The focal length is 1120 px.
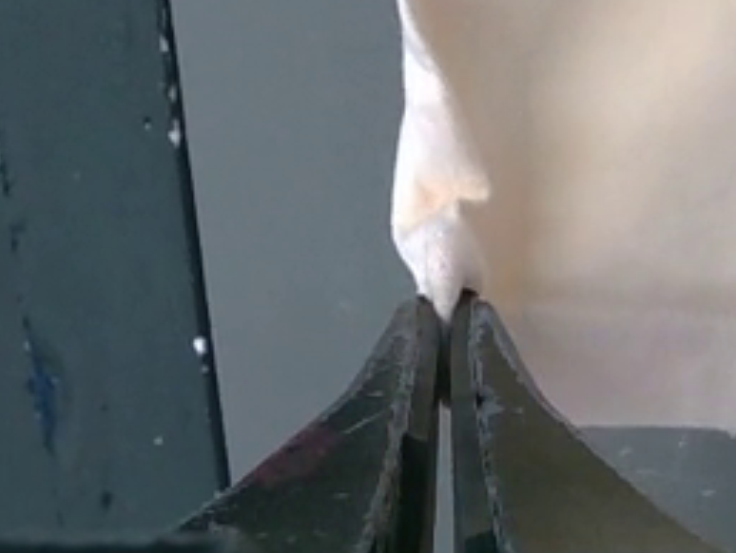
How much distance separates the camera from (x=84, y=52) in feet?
0.949

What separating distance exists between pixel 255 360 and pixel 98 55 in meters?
0.087

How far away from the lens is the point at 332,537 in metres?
0.078

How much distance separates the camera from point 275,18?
0.254 meters

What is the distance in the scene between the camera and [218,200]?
278 millimetres

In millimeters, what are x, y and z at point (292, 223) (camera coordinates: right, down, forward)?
(-17, -13, 265)

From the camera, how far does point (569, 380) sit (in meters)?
0.167

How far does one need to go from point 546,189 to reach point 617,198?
11mm

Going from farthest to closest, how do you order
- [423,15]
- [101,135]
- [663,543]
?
1. [101,135]
2. [423,15]
3. [663,543]

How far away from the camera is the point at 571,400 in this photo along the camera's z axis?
167 mm

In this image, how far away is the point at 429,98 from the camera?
15.1cm

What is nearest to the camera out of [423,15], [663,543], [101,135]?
[663,543]

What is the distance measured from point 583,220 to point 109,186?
0.164 metres

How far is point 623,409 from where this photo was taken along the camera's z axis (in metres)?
0.170

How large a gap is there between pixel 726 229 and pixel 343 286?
0.370ft

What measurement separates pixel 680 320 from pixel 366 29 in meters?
0.105

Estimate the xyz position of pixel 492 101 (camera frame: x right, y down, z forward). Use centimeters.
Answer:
(1.8, -2.5, 15.7)

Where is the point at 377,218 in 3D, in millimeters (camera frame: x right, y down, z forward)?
(3, -13, 250)

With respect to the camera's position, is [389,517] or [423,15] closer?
[389,517]

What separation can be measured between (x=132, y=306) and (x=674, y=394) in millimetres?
170

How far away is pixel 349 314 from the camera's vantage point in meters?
0.262

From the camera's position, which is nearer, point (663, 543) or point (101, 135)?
point (663, 543)
